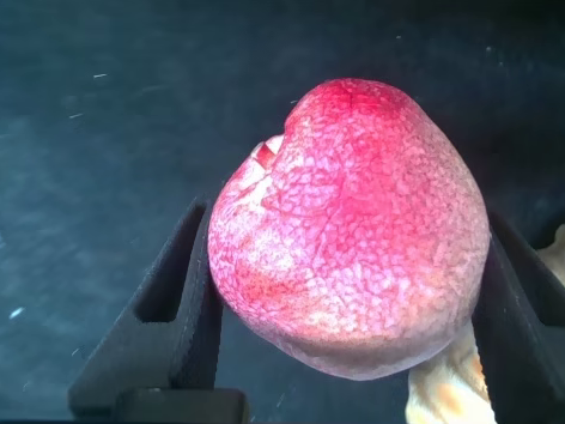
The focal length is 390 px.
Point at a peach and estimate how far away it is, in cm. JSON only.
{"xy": [351, 234], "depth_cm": 7.8}
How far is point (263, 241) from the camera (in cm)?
8.1
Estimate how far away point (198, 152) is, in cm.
12.9
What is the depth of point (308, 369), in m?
0.173
